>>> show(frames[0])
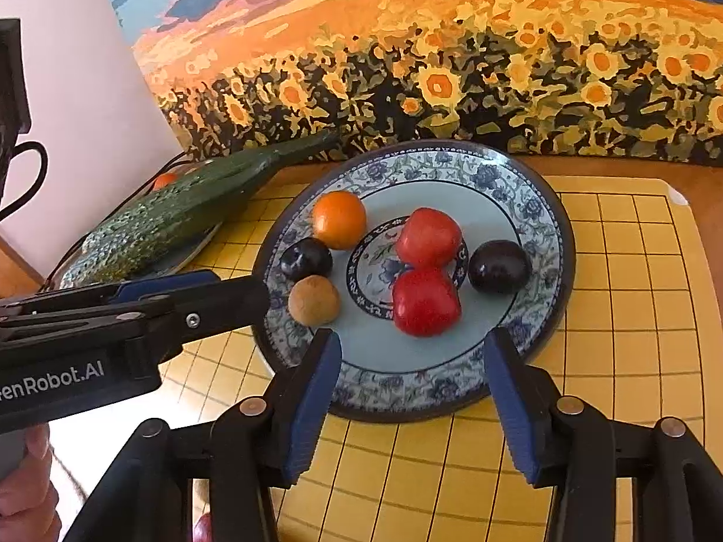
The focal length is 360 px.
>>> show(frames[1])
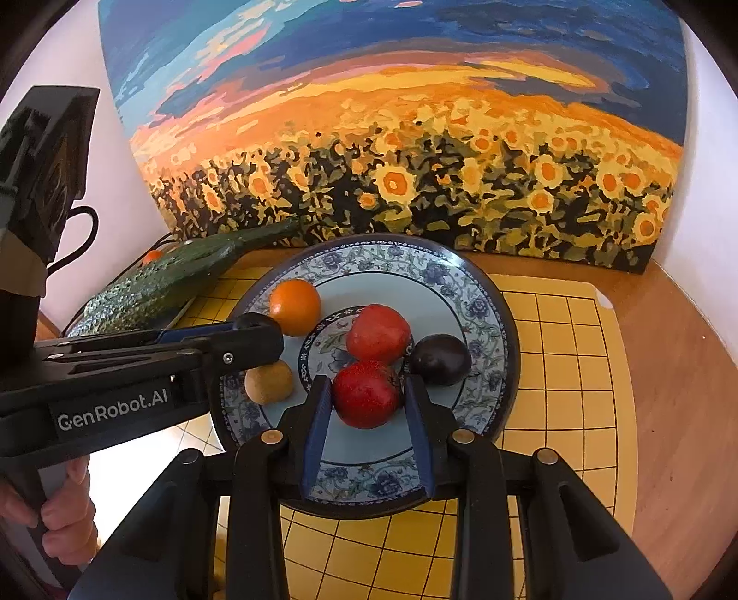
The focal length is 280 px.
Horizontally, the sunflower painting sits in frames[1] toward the right.
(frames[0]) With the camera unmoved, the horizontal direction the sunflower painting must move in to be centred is left.
